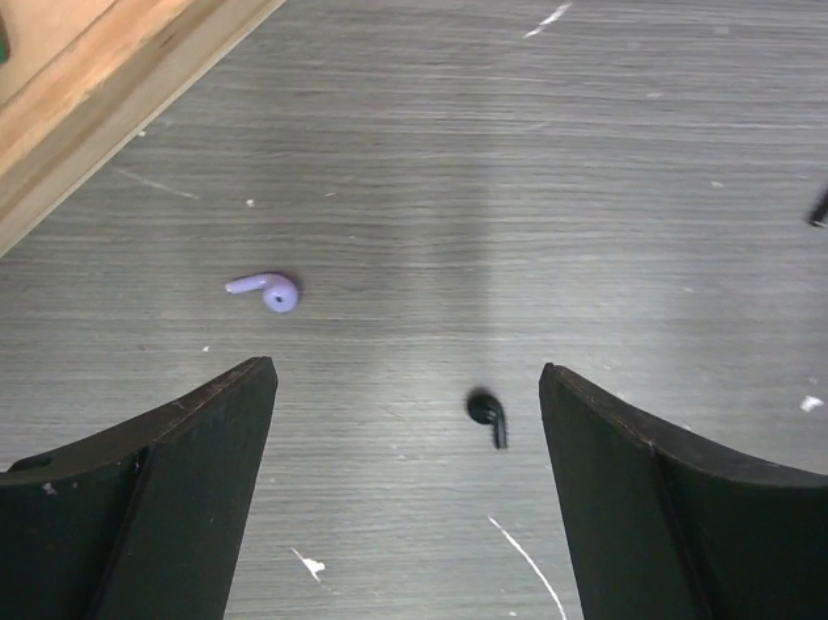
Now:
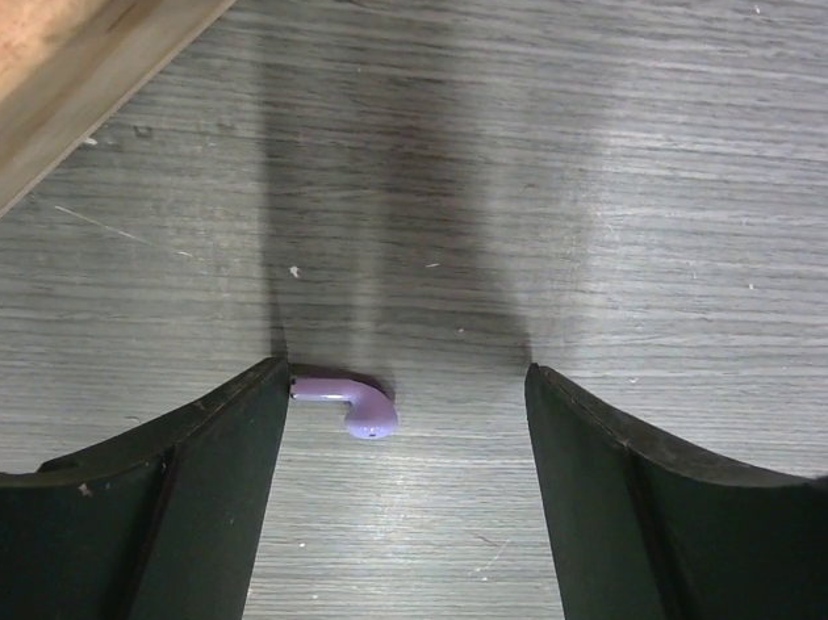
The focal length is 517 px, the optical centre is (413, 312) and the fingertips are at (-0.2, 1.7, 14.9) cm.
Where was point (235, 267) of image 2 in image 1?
[216, 201]
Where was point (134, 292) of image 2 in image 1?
[157, 220]
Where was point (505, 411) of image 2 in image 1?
[390, 297]
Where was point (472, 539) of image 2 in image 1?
[385, 414]
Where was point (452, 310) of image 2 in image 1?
[347, 223]
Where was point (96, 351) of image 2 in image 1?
[131, 262]
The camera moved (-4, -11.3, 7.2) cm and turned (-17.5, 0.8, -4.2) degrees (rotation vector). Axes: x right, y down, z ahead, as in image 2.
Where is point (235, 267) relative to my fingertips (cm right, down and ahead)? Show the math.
In image 1: (216, 201)
Lens distortion: small
Corrected for the turn = (216, 201) rotated by (17.5, -0.8, 4.2) degrees = (198, -1)
Disparity in y = -1 - 267 = -268 px
Pixels from centre = -1 - 312 = -313 px
Depth = (focal length * move down - pixels from centre * move ahead) / disparity = (517 * (-11.3) - (-313) * 7.2) / (-268) = (-5842.1 - (-2253.6)) / (-268) = -3588.5 / (-268) = 13.4 cm
Right of the camera = (x - centre x) * depth / focal length = (235 - 413) * 13.4 / 517 = -4.6 cm
Down from the camera = (y - centre y) * depth / focal length = (267 - 312) * 13.4 / 517 = -1.2 cm
From the fingertips = (right, down, depth) - fingertips = (-4.6, -1.2, 13.4) - (-0.2, 1.7, 14.9) = (-4.4, -2.9, -1.5) cm
Would the fingertips close on that exact spot? no
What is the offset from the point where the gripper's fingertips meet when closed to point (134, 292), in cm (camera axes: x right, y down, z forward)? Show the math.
In image 1: (157, 220)
Lens distortion: small
Corrected for the turn = (157, 220) rotated by (17.5, -0.8, 4.2) degrees = (132, 18)
Disparity in y = 18 - 292 = -274 px
Pixels from centre = 18 - 312 = -294 px
Depth = (focal length * move down - pixels from centre * move ahead) / disparity = (517 * (-11.3) - (-294) * 7.2) / (-274) = (-5842.1 - (-2116.8)) / (-274) = -3725.3 / (-274) = 13.6 cm
Right of the camera = (x - centre x) * depth / focal length = (134 - 413) * 13.6 / 517 = -7.3 cm
Down from the camera = (y - centre y) * depth / focal length = (292 - 312) * 13.6 / 517 = -0.5 cm
From the fingertips = (right, down, depth) - fingertips = (-7.3, -0.5, 13.6) - (-0.2, 1.7, 14.9) = (-7.1, -2.2, -1.3) cm
Would the fingertips close on that exact spot? no
